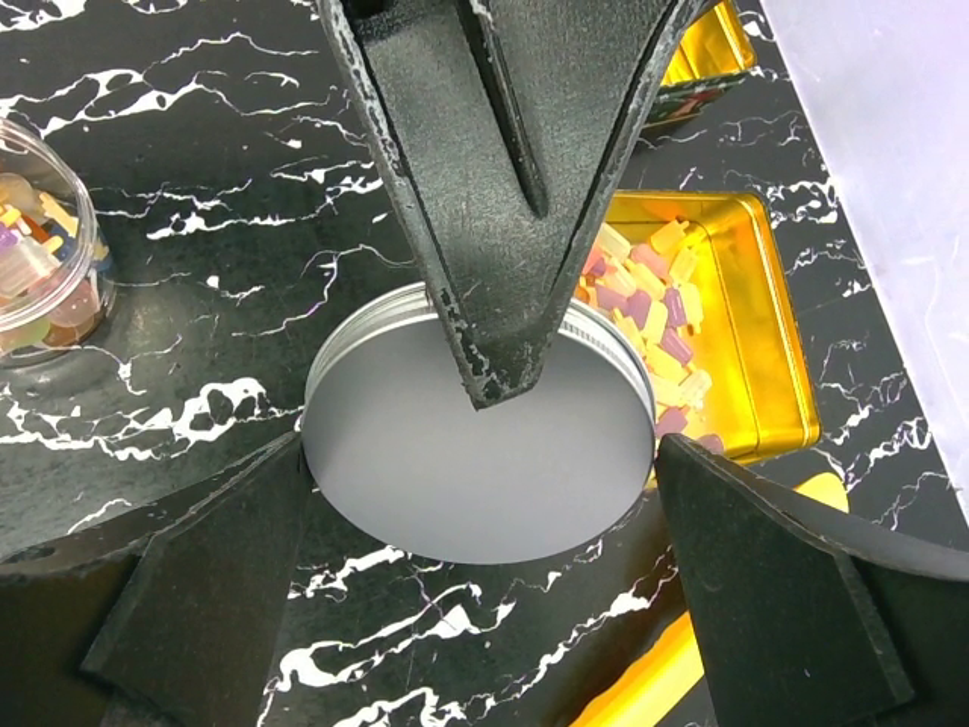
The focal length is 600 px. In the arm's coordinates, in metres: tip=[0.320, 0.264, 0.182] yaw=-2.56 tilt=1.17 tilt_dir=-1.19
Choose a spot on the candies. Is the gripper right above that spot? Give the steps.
Candies: pixel (650, 305)
Going straight down, the gripper lands at: (483, 447)
Gap right in the picture ≈ 0.189 m
Gap up in the picture ≈ 0.120 m
Picture right, in the arm's axes = (cos(yaw), sin(yaw)) = (cos(-2.56), sin(-2.56)) = (-0.836, -0.549)
Picture up, in the arm's axes = (-sin(yaw), cos(yaw)) = (0.549, -0.836)
Move = gap right * picture right + gap up * picture up = 0.189 * (-0.836, -0.549) + 0.120 * (0.549, -0.836) = (-0.092, -0.204) m
Goal = tip + move = (0.320, 0.264) + (-0.092, -0.204) = (0.228, 0.060) m
Length of the move = sqrt((-0.092)^2 + (-0.204)^2) = 0.224 m
Lined up (within 0.02 m)? 0.224 >= 0.02, so no
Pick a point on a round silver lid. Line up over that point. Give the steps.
Round silver lid: pixel (454, 500)
Going straight down, the gripper lands at: (483, 447)
Gap right in the picture ≈ -0.006 m
Gap up in the picture ≈ -0.013 m
Picture right, in the arm's axes = (cos(yaw), sin(yaw)) = (cos(-2.56), sin(-2.56)) = (-0.836, -0.549)
Picture up, in the arm's axes = (-sin(yaw), cos(yaw)) = (0.549, -0.836)
Move = gap right * picture right + gap up * picture up = -0.006 * (-0.836, -0.549) + (-0.013) * (0.549, -0.836) = (-0.002, 0.014) m
Goal = tip + move = (0.320, 0.264) + (-0.002, 0.014) = (0.318, 0.278) m
Length of the move = sqrt((-0.002)^2 + 0.014^2) = 0.014 m
Lined up before moving (within 0.02 m)? 0.014 < 0.02, so yes
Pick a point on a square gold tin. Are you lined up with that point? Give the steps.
Square gold tin: pixel (765, 326)
Going straight down, the gripper lands at: (483, 447)
Gap right in the picture ≈ 0.263 m
Gap up in the picture ≈ 0.107 m
Picture right, in the arm's axes = (cos(yaw), sin(yaw)) = (cos(-2.56), sin(-2.56)) = (-0.836, -0.549)
Picture up, in the arm's axes = (-sin(yaw), cos(yaw)) = (0.549, -0.836)
Move = gap right * picture right + gap up * picture up = 0.263 * (-0.836, -0.549) + 0.107 * (0.549, -0.836) = (-0.161, -0.234) m
Goal = tip + move = (0.320, 0.264) + (-0.161, -0.234) = (0.159, 0.030) m
Length of the move = sqrt((-0.161)^2 + (-0.234)^2) = 0.284 m
Lined up (within 0.02 m)? 0.284 >= 0.02, so no
